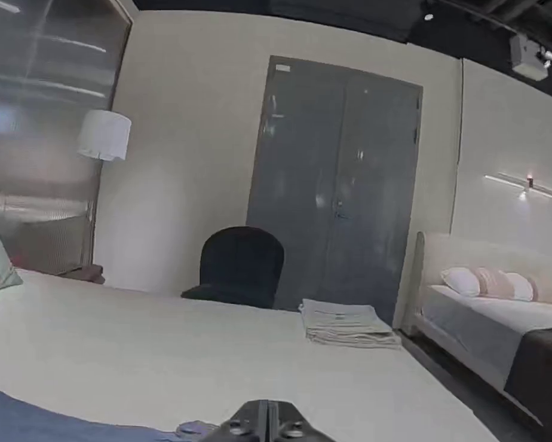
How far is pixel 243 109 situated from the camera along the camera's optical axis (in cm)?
282.1

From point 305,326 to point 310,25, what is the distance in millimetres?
2807

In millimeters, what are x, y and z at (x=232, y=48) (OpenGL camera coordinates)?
(-390, 1552, -2811)

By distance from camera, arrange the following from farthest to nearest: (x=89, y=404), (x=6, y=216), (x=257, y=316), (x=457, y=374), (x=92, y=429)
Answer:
(x=457, y=374) → (x=6, y=216) → (x=257, y=316) → (x=89, y=404) → (x=92, y=429)

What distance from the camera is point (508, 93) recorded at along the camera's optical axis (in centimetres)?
290.6

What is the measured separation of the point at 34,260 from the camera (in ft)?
6.255

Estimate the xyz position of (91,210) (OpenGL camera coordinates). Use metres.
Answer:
(-1.594, 0.118, -2.677)

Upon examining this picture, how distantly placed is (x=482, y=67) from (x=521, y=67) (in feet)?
1.694

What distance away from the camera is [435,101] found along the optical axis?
290.2 centimetres

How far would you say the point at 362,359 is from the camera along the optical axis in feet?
2.849

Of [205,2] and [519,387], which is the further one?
[205,2]

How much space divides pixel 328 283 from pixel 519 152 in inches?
95.46

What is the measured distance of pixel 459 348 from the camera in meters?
1.918

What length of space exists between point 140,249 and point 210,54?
5.962 feet

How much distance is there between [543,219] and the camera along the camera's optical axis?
2918 mm

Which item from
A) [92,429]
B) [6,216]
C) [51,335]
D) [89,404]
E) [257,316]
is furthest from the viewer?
[6,216]

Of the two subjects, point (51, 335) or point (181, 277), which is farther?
point (181, 277)

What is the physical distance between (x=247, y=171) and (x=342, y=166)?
81.0 cm

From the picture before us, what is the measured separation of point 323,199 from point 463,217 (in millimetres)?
1356

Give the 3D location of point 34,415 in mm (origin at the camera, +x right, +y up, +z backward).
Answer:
(-389, -297, -390)

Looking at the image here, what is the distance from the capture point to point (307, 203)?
2.860m

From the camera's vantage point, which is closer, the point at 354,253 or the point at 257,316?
the point at 257,316

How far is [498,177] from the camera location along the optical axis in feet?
9.475
